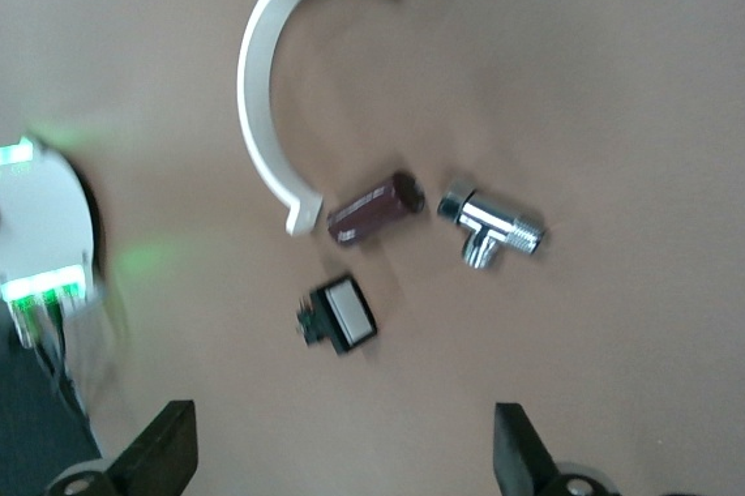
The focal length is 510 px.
Measured from the fingertips, the white curved clamp is 27.2 cm away.
The side offset from the fingertips to the brown block works out to 0.8 cm to the right.
Measured from the fingertips in the gripper frame, the chrome valve fitting lies 7.3 cm to the right, 6.1 cm up and 11.9 cm forward.
The lateral correction needed for the black square-faced switch is to the left.
